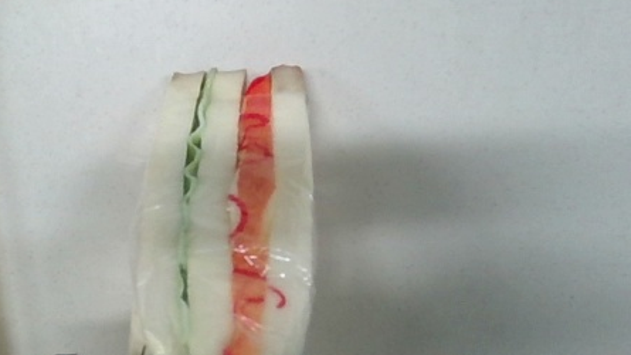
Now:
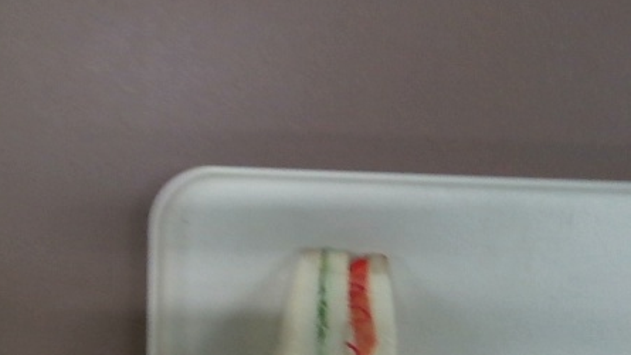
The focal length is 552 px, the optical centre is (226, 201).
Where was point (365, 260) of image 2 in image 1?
[268, 78]
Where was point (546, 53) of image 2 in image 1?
out of view
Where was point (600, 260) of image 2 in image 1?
out of view
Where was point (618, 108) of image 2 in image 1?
out of view
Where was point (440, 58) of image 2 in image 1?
out of view
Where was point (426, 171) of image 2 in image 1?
out of view
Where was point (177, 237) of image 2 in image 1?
out of view
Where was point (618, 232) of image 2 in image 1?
out of view
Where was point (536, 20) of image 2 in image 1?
out of view
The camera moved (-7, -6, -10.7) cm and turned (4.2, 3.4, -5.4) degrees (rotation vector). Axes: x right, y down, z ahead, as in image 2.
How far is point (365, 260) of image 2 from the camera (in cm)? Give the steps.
Same point in image 1: (268, 78)
Lens distortion: small
Without the rotation = (268, 78) rotated by (-4.2, -3.4, 5.4) degrees = (244, 123)
Parallax in y = 123 - 260 = -137 px
Pixels from centre = 123 - 201 = -78 px
Depth = (focal length * move down - pixels from centre * move ahead) / parallax = (552 * (-6) - (-78) * (-10.7)) / (-137) = (-3312 - 834.6) / (-137) = -4146.6 / (-137) = 30.3 cm
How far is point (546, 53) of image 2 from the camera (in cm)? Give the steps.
Same point in image 1: out of view, so can't triangulate
Depth: about 29.3 cm
